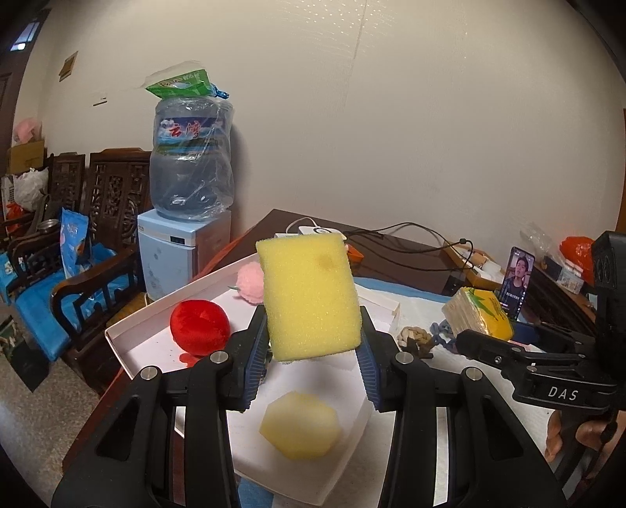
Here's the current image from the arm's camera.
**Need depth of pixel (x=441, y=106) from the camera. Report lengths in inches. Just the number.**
24.5

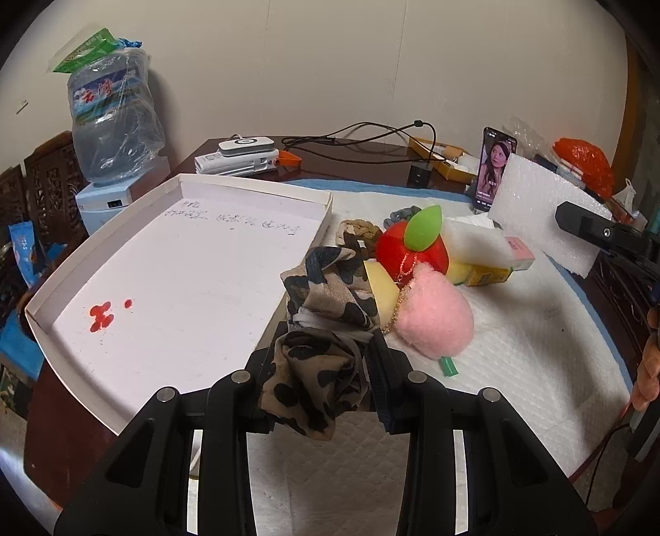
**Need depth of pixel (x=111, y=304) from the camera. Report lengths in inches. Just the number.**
7.3

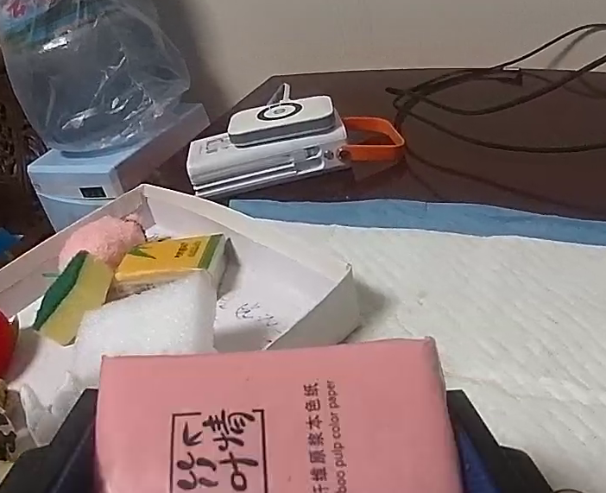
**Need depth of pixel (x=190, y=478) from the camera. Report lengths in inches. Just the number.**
3.5

